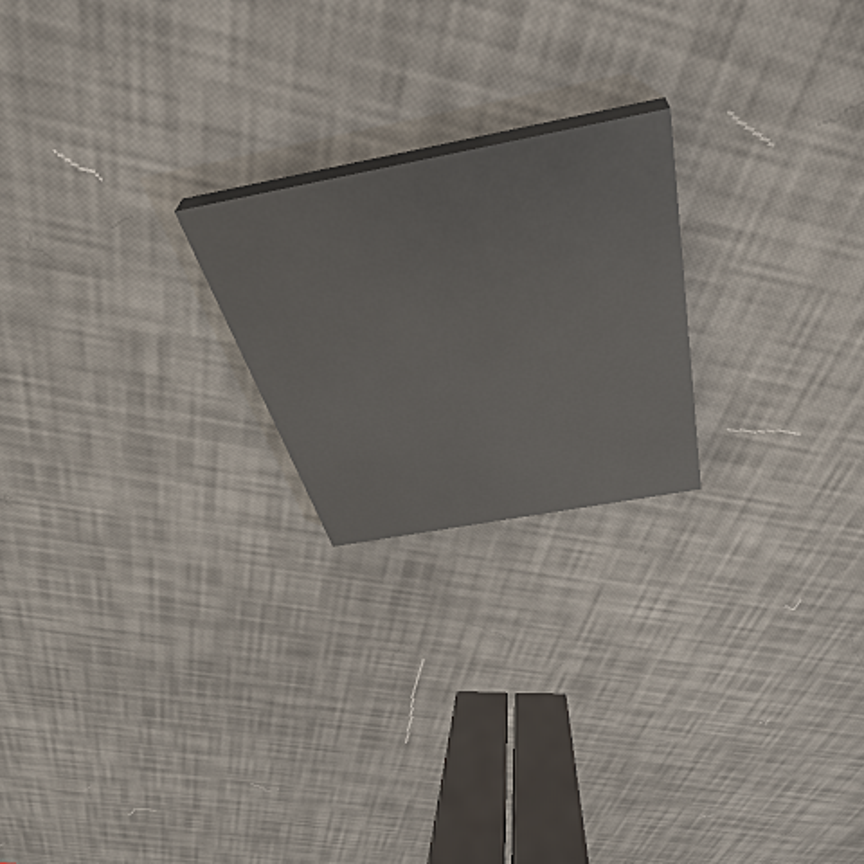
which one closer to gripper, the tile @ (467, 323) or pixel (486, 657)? tile @ (467, 323)
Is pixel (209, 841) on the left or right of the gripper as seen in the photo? left
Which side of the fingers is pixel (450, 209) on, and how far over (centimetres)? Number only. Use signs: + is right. -1.1
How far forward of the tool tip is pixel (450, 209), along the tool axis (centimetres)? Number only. 7.1
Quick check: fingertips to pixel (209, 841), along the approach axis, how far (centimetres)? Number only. 8.6
